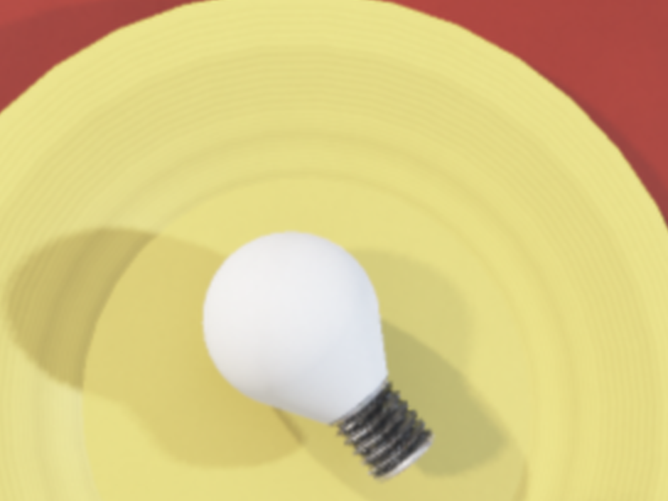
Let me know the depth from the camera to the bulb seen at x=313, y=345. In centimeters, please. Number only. 19.3
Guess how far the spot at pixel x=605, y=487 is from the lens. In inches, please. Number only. 9.2
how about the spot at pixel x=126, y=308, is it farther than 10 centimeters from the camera Yes
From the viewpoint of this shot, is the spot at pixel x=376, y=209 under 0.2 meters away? No
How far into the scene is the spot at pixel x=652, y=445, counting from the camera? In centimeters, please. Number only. 23.5
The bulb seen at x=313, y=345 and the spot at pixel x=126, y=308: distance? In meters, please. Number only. 0.052
